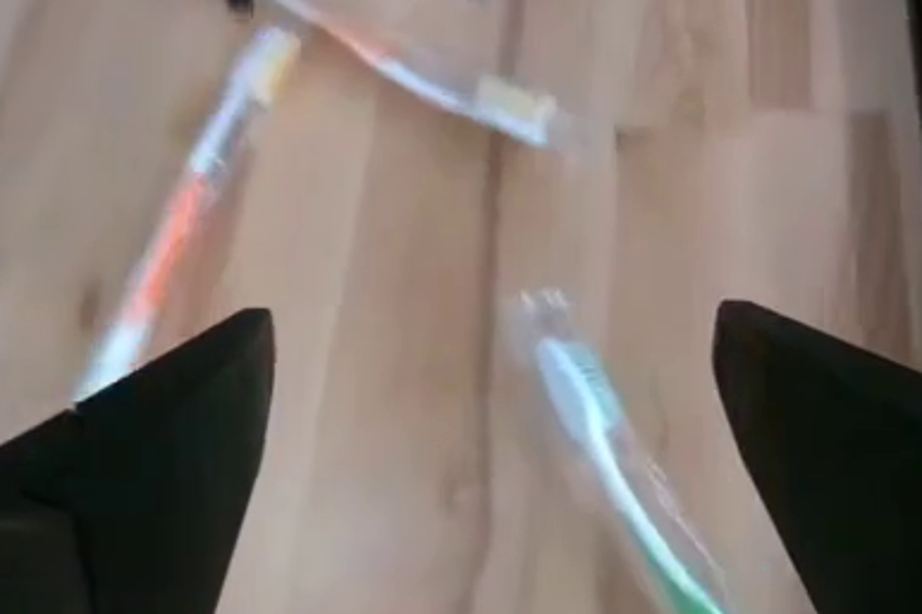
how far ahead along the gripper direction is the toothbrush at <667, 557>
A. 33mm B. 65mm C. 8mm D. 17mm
B

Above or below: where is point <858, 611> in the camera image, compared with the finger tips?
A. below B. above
A

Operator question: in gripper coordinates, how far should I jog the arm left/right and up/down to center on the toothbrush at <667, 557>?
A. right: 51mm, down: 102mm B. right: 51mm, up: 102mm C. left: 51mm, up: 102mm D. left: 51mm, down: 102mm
A

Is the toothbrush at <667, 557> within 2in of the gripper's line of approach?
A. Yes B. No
B

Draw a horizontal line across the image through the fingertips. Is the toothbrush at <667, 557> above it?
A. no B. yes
A

